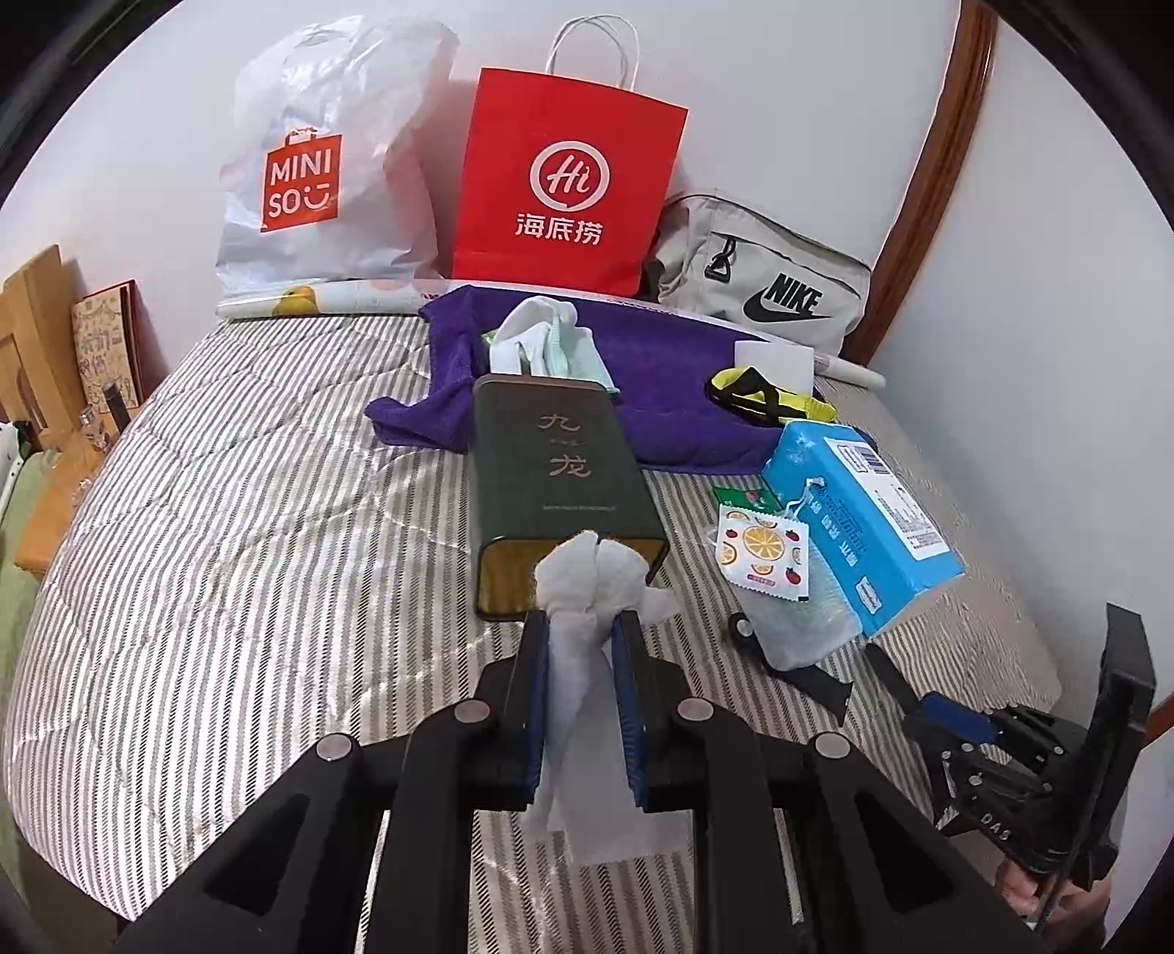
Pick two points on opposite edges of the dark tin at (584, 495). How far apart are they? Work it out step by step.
Physical size ≈ 7.8 cm
Edge pixels: (469, 499), (650, 493)
Apparent size = √((650 - 469)² + (499 - 493)²) = 181 px
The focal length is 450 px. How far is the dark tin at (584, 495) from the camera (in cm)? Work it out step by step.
Depth = focal length × physical size / apparent size = 450 × 7.8 / 181 = 19.4 cm
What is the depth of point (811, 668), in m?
0.222
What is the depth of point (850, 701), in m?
0.214
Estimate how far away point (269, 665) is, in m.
0.161
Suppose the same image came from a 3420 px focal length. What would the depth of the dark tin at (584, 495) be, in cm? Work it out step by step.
Depth = focal length × physical size / apparent size = 3420 × 7.8 / 181 = 147.4 cm
